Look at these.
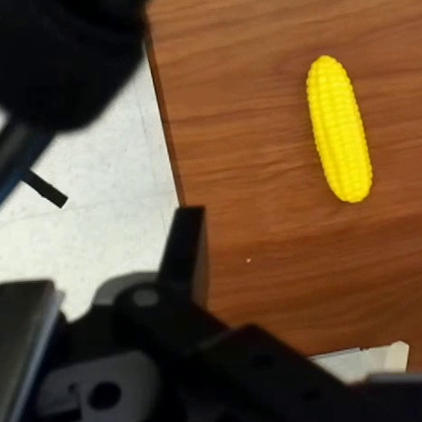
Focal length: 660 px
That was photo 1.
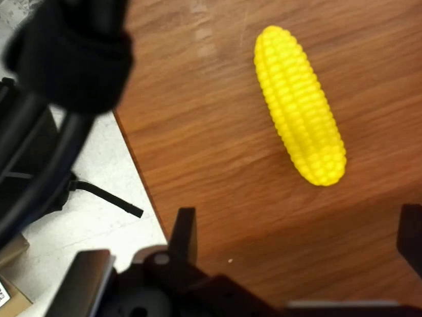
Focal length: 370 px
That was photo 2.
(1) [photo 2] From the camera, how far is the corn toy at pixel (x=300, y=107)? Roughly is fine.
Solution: I'd say 20 centimetres.
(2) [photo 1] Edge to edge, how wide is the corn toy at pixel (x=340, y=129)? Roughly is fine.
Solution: I'd put it at 3 centimetres.
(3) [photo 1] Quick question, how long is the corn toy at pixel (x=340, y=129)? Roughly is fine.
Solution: I make the corn toy at pixel (x=340, y=129) about 9 centimetres.
